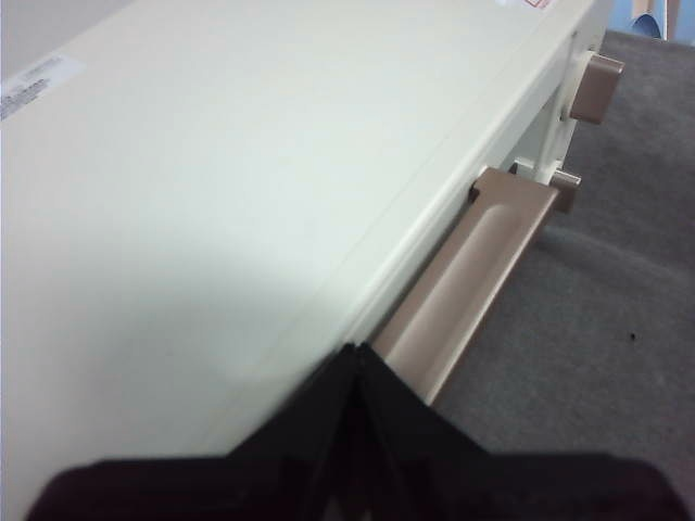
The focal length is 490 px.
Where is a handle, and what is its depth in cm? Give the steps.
Location: (424, 341)
Edges: (432, 259), (494, 297)
Apparent span = √((494 − 432)² + (297 − 259)²) = 73 px
Real span ≈ 2.1 cm
Distance from the camera = focal length × real span / apparent span = 490 × 2.1 / 73 = 14.1 cm
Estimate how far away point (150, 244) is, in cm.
15.7
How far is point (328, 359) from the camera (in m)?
0.131
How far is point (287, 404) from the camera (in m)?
0.124
